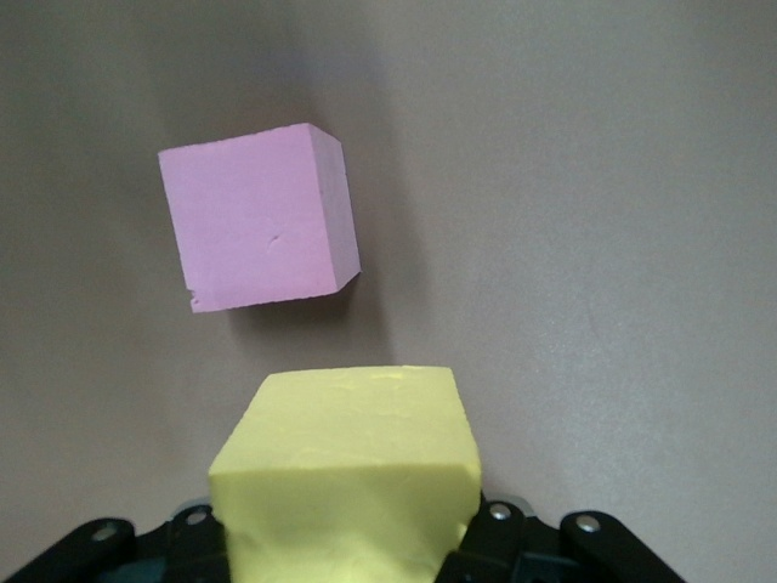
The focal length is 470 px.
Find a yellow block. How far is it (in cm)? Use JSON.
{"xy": [344, 476], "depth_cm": 10.6}
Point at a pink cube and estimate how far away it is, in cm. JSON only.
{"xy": [260, 201], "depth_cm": 17.4}
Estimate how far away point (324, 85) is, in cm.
21.9
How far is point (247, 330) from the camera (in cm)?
24.8
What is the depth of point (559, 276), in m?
0.229
